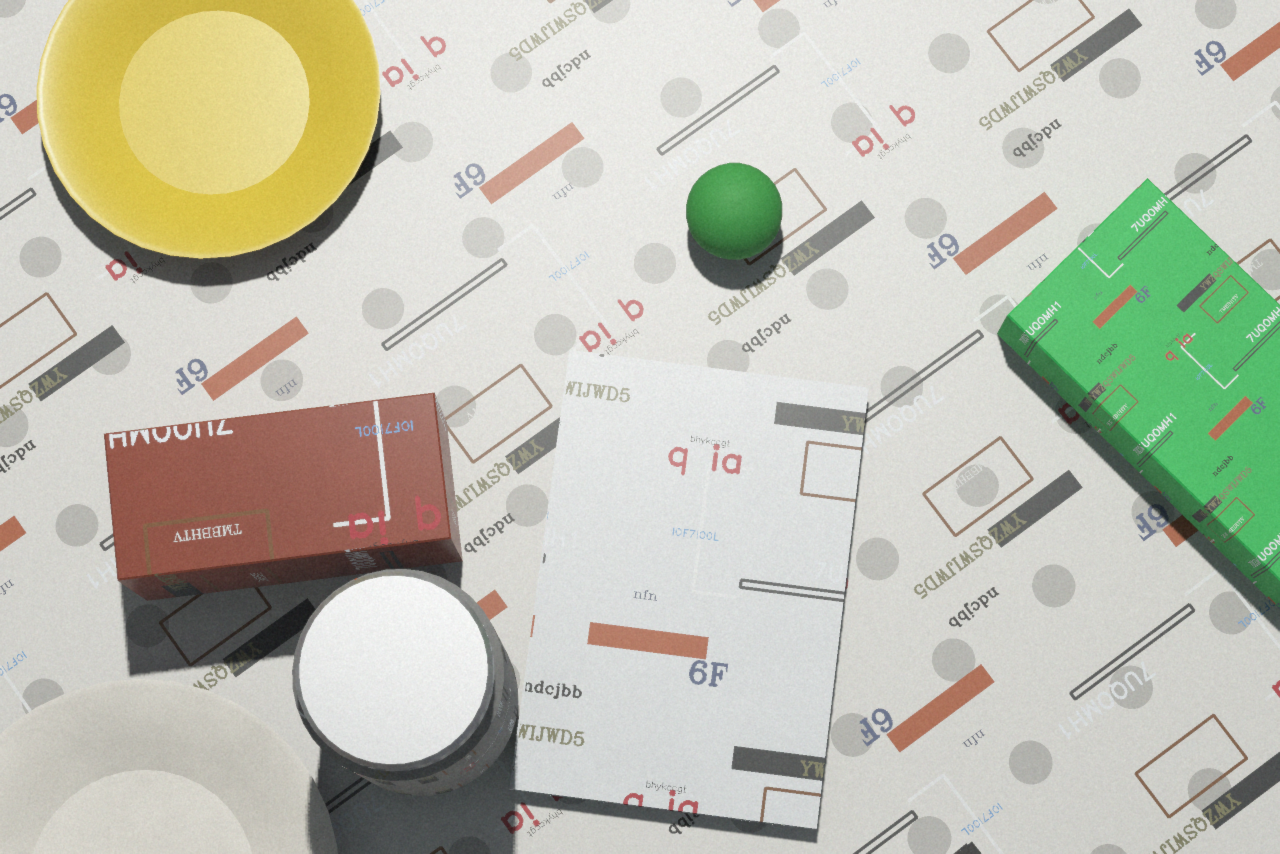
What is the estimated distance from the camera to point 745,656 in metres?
1.237

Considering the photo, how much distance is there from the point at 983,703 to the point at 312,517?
0.302m

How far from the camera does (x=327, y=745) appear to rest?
1.120m

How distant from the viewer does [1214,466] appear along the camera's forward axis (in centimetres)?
122.3

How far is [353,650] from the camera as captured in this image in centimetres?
110.9

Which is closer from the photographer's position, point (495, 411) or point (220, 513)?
point (220, 513)

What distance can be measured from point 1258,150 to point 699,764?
374 millimetres

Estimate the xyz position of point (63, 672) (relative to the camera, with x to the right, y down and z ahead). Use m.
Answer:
(-0.251, 0.107, 1.249)

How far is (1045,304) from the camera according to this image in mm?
1236

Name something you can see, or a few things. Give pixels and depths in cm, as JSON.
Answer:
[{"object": "jar", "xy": [405, 682], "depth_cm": 110.7}, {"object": "box", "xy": [282, 497], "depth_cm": 119.0}]

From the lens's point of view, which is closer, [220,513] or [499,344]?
[220,513]

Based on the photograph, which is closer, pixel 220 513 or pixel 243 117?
pixel 220 513

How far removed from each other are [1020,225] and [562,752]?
0.312 meters

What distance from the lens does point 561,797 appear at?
1238mm

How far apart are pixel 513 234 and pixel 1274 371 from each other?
1.113 ft

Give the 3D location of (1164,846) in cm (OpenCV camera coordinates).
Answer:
(22.6, 18.1, 123.3)

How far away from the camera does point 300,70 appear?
1.293m

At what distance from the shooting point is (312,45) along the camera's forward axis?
1291 mm
